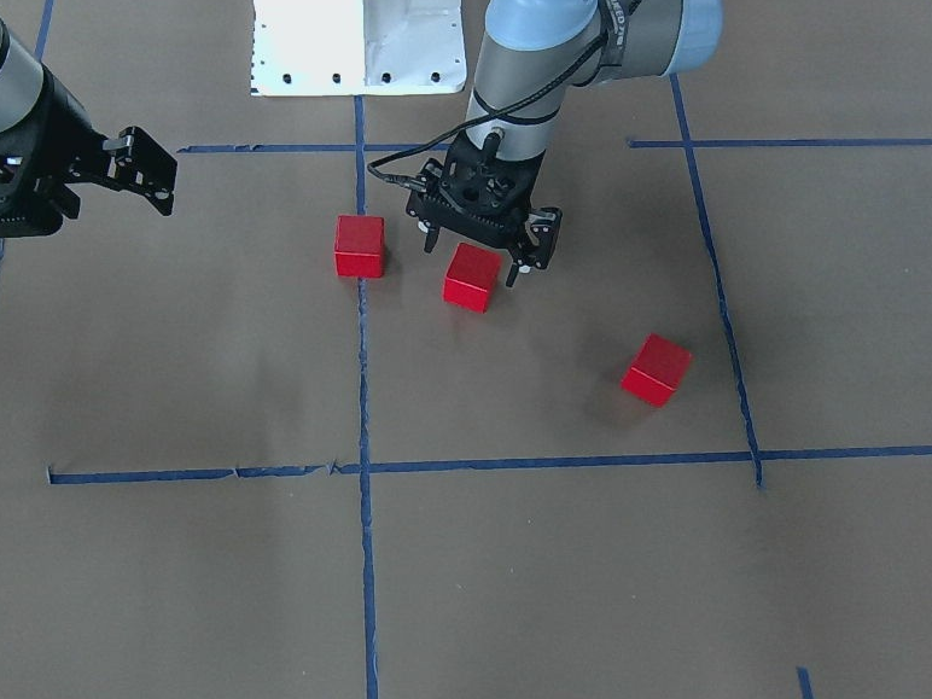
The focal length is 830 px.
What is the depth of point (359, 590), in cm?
78.5
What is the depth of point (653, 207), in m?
0.98
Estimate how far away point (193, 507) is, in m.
0.81
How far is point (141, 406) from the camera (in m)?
0.85
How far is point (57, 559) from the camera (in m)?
0.78
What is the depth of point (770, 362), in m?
0.90
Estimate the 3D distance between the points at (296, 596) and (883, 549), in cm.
57.5
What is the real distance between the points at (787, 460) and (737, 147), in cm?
40.0
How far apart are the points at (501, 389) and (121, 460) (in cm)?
39.1
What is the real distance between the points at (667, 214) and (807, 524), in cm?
37.8
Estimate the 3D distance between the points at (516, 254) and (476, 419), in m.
0.17
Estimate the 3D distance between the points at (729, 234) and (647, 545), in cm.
38.8
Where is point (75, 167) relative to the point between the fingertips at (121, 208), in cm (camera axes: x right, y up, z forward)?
-0.2, 1.4, -9.4
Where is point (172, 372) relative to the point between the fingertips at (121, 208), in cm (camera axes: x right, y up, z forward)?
1.0, -14.9, 11.9
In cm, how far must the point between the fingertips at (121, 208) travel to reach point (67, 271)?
20.2
